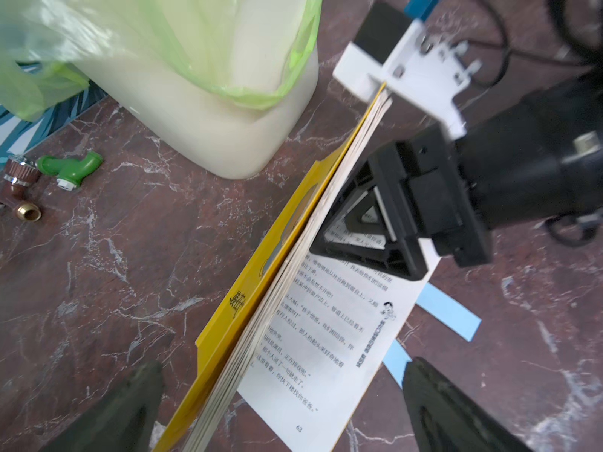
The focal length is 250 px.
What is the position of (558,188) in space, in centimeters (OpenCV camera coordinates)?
(11.2, -1.6, 12.0)

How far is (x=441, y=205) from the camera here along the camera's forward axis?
12.4 centimetres

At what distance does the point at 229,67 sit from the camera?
0.550 ft

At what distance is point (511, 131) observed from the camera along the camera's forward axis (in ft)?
0.420

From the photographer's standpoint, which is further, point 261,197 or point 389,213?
point 261,197

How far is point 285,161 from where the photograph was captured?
0.964 ft

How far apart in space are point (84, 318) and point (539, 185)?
41.8 centimetres

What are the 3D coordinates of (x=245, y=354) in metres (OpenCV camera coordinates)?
(-0.028, 0.059, 0.122)

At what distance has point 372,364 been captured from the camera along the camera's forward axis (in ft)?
0.717

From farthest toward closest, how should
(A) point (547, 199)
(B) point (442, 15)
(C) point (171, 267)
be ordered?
(B) point (442, 15), (C) point (171, 267), (A) point (547, 199)

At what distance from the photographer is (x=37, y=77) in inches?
7.60

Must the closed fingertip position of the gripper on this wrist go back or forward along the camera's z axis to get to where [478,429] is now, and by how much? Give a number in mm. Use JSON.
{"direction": "back", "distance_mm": 29}

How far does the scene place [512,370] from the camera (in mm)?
204

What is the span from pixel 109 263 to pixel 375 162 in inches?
13.06

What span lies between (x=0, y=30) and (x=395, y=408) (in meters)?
0.313

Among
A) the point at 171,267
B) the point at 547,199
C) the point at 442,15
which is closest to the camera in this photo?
the point at 547,199

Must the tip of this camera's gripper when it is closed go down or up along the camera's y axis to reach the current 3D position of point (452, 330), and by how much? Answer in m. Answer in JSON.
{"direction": "down", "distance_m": 0.030}

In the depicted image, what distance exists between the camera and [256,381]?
0.757 ft

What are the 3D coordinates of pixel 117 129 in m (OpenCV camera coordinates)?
(-0.284, -0.140, 0.367)

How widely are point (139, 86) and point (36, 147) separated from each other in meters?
0.419

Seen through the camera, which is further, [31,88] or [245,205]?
[245,205]

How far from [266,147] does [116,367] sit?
0.274 metres

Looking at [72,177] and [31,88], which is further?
[72,177]

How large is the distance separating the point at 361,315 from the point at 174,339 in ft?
0.629

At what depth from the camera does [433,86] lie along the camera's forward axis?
156 mm

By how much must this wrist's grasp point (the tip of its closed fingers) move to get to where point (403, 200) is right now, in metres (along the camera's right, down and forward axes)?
(0.057, -0.062, 0.034)

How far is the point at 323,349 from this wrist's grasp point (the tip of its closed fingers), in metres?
0.146
